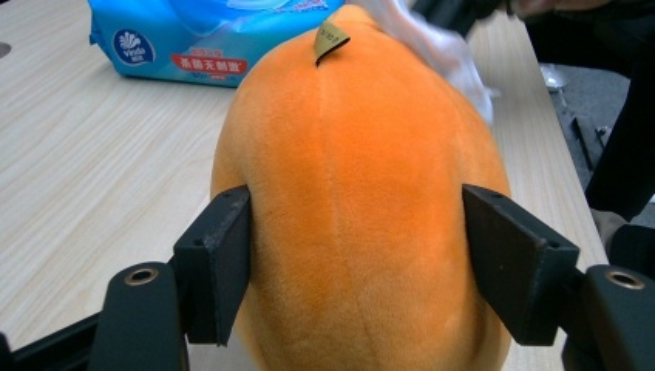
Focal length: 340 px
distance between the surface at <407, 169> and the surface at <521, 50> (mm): 336
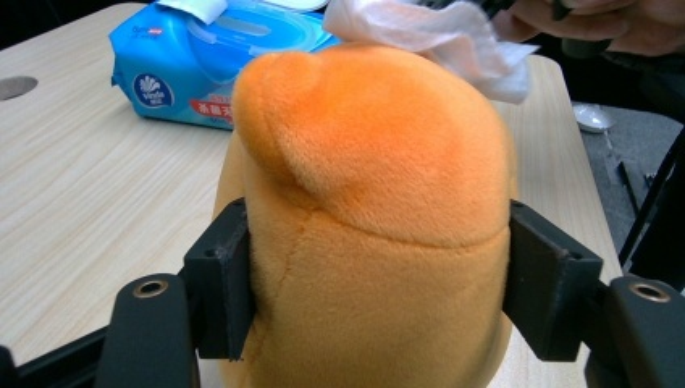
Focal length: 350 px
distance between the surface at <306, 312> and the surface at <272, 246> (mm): 14
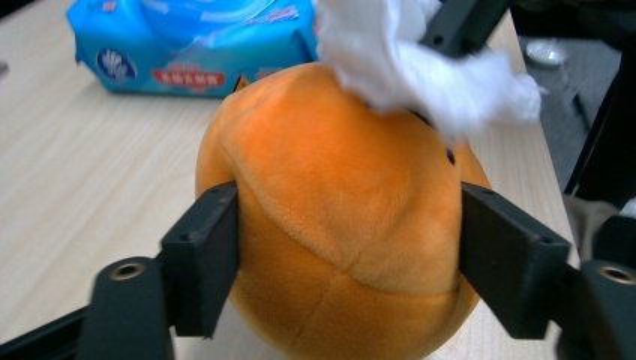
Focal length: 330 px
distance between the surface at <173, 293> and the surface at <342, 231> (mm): 38
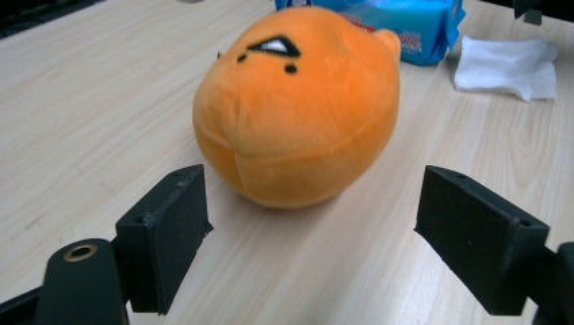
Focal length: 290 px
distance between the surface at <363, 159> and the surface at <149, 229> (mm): 120
